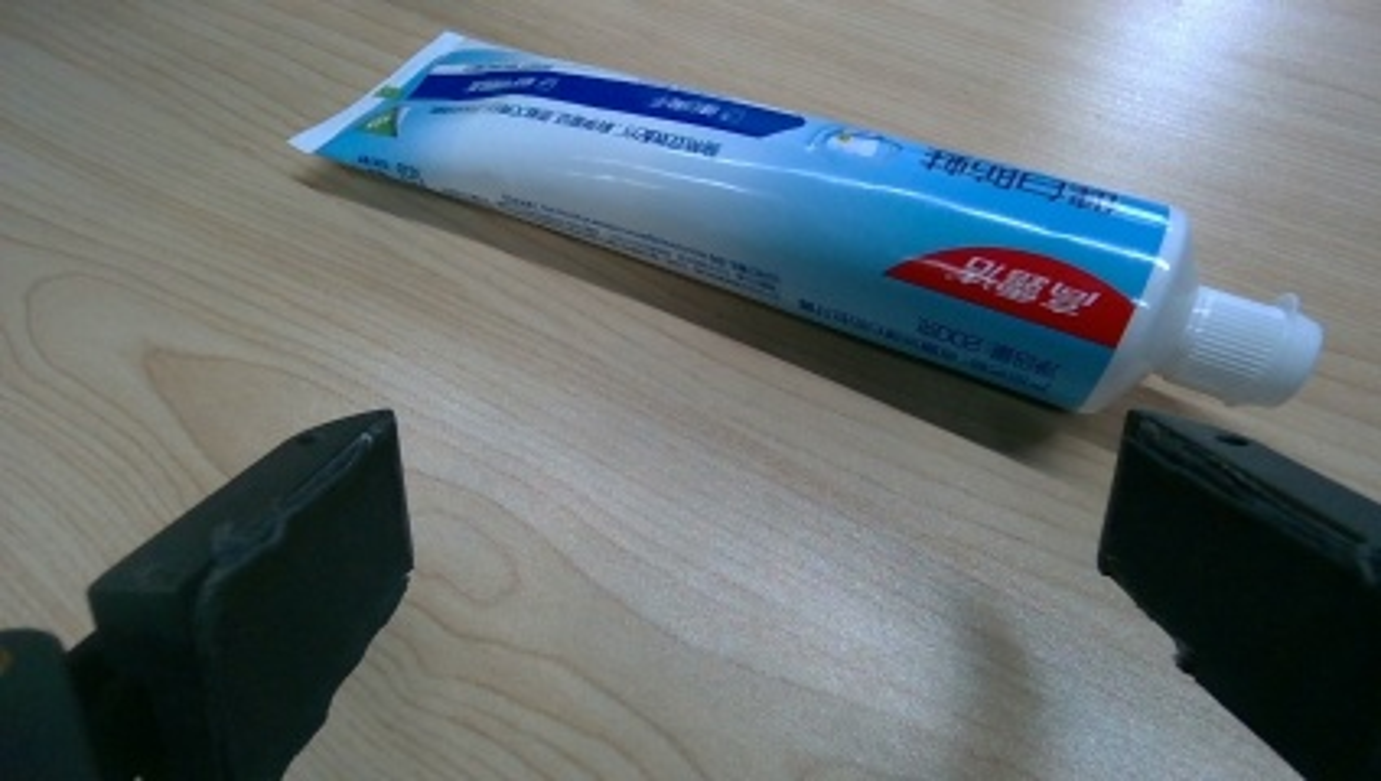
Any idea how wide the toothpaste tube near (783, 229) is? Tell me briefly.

Around 0.036 m across.

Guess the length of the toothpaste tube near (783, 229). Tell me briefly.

Roughly 0.211 m at its longest.

